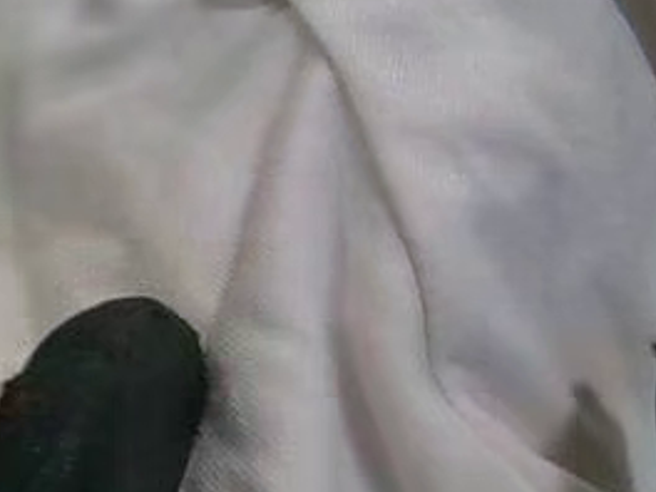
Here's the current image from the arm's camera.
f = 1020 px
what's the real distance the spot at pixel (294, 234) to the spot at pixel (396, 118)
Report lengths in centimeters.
roughly 1.9 centimeters

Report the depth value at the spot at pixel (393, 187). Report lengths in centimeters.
roughly 11.1 centimeters

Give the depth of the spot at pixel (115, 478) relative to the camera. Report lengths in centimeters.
roughly 7.3 centimeters

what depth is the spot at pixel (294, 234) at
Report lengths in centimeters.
roughly 11.0 centimeters

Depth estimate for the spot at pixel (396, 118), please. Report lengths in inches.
roughly 4.5 inches

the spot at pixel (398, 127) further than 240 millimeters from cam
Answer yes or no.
no

